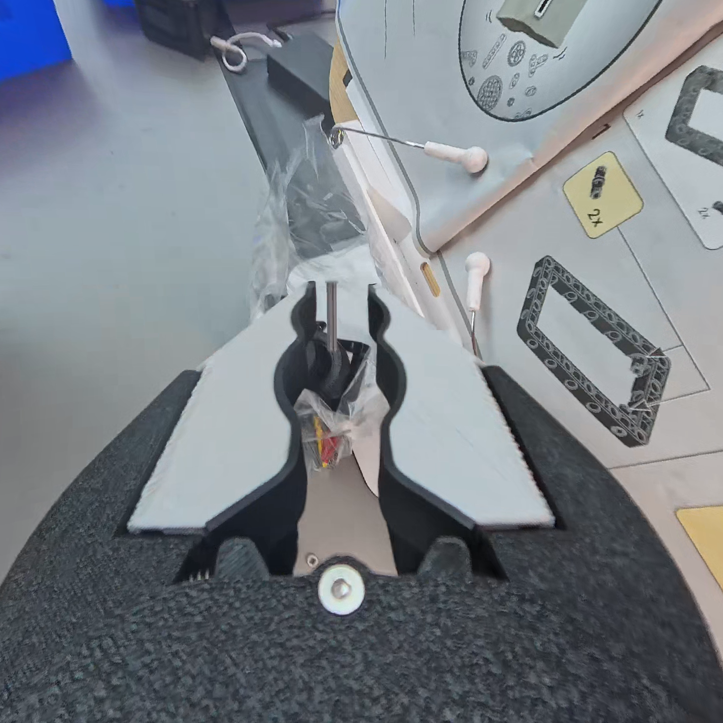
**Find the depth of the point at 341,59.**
23.2 cm

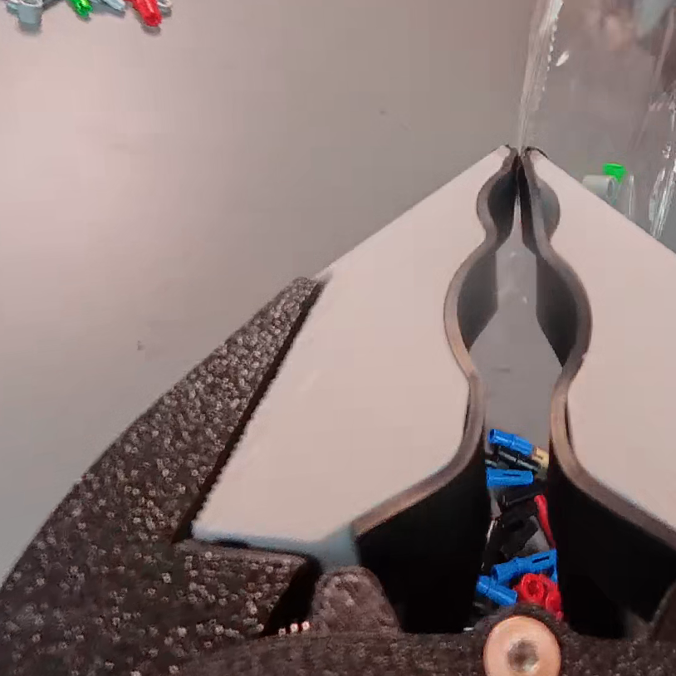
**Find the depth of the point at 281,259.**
24.9 cm

